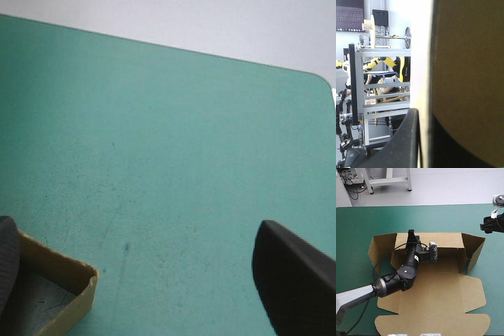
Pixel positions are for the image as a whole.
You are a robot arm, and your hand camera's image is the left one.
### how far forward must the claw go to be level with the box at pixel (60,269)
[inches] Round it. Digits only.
7

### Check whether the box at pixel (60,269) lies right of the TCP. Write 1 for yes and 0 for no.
0

